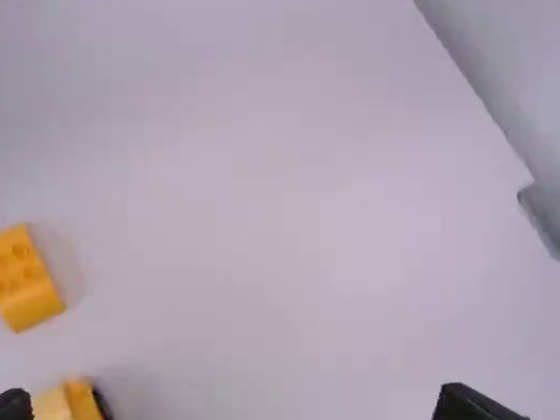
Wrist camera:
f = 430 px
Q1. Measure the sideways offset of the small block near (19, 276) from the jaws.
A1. It comes to 4.9 in to the left.

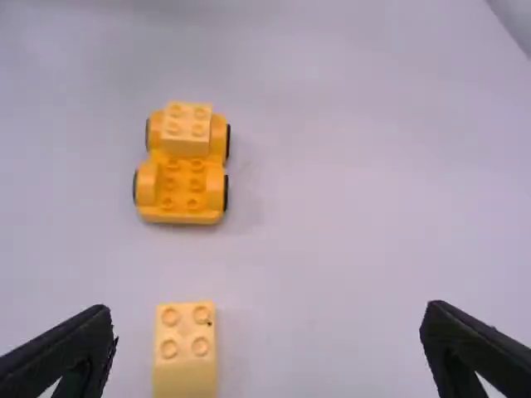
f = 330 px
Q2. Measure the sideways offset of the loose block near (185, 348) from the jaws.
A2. It comes to 1.7 in to the left.

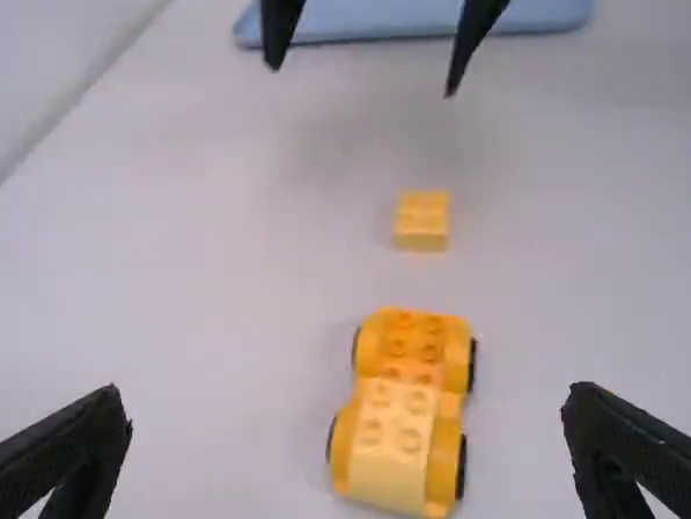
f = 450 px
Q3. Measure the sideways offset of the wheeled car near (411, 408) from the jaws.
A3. It comes to 1.1 in to the right.

